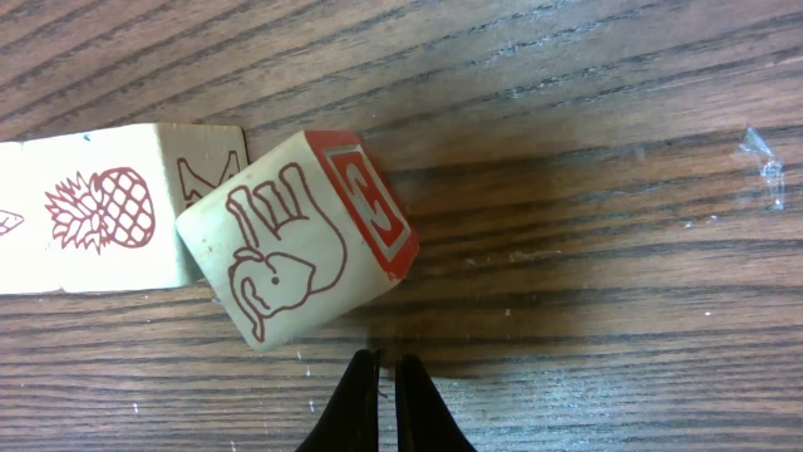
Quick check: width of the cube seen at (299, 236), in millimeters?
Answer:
Roughly 38 millimeters
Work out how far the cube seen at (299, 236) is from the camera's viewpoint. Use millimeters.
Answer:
Roughly 67 millimeters
